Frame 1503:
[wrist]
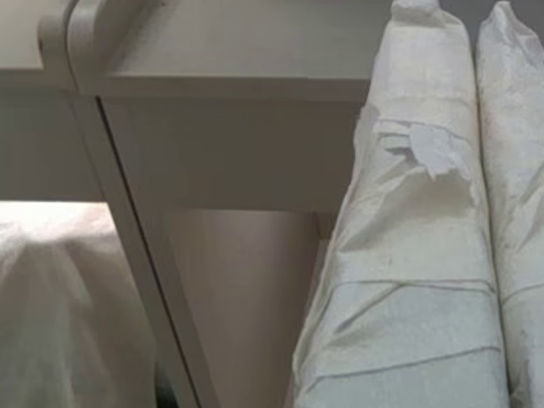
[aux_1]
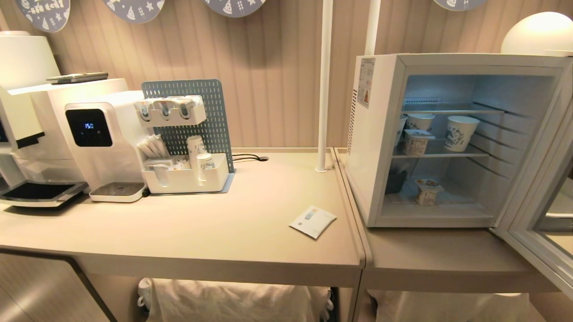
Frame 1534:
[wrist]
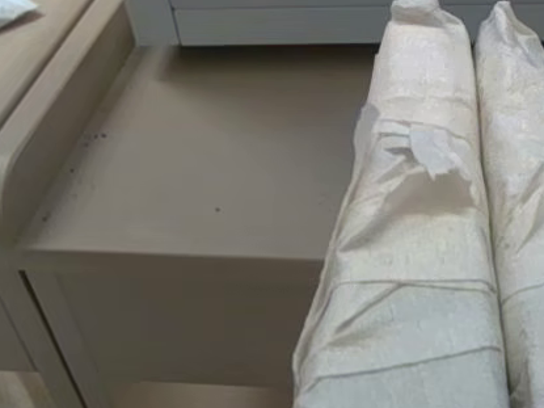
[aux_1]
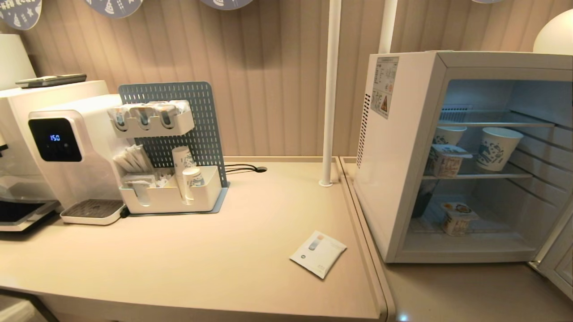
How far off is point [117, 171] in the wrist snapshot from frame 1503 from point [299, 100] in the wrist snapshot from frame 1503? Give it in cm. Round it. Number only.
14
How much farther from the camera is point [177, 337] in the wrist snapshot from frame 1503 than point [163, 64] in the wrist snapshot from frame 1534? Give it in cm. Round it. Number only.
19
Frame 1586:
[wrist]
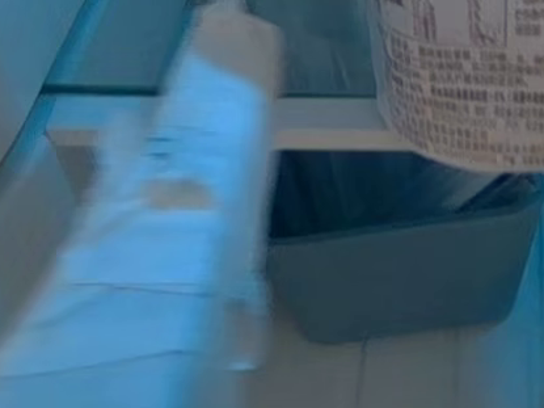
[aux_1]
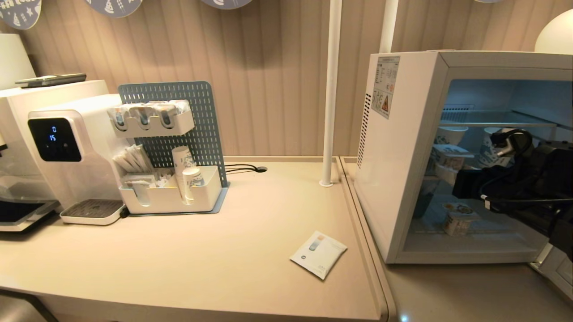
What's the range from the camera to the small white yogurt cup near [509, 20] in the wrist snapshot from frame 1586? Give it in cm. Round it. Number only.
11
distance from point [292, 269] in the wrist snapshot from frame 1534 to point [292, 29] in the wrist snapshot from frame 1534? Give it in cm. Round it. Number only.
13
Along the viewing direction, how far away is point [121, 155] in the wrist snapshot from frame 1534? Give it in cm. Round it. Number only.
40
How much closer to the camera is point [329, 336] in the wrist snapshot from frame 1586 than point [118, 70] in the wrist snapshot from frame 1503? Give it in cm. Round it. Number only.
16
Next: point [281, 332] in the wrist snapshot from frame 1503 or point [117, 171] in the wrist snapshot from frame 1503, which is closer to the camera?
point [117, 171] in the wrist snapshot from frame 1503
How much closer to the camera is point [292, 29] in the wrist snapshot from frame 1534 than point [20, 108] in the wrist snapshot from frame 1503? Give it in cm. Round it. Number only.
8
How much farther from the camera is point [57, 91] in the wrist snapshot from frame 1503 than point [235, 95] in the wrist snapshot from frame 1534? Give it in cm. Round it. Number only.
6
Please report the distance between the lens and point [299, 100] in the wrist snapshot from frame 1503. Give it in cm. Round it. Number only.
44
